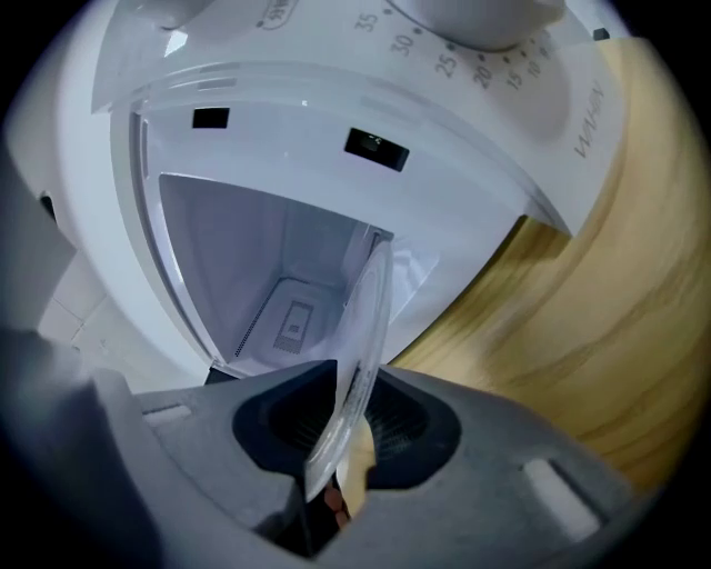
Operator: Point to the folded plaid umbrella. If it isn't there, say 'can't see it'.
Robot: can't see it
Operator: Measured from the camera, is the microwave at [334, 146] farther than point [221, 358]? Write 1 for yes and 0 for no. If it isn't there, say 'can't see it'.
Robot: 0
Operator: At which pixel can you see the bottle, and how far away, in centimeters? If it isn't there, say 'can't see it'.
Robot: can't see it
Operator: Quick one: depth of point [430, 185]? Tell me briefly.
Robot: Looks like 6.3 cm.
